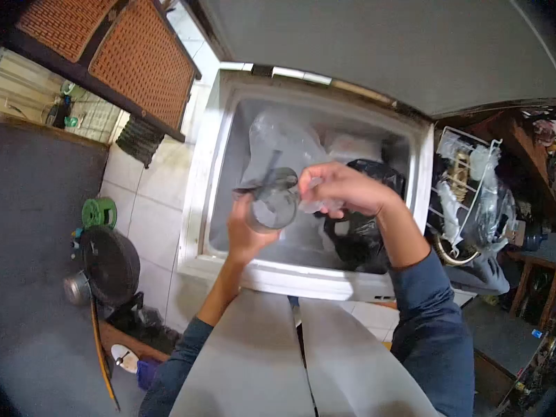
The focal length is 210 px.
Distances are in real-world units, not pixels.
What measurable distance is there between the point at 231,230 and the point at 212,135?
0.658ft

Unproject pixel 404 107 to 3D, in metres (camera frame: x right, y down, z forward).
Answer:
(0.304, -0.248, 0.408)

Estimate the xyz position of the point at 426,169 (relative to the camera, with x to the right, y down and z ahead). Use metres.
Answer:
(0.363, -0.099, 0.427)

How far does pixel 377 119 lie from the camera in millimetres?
439

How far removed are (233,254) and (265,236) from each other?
6.6cm

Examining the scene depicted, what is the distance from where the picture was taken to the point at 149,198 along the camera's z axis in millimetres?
1239

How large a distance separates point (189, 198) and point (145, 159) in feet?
3.667

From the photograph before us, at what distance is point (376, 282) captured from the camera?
436 mm

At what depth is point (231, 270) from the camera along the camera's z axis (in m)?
0.363

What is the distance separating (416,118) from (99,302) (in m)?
1.921

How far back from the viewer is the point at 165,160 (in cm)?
121.1

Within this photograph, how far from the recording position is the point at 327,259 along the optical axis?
1.887ft

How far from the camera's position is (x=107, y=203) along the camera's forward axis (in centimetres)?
117.6

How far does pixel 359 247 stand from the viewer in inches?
19.38

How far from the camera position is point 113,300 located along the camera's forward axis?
1.048 meters

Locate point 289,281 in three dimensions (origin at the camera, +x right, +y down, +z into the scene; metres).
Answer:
(0.022, 0.149, 0.417)
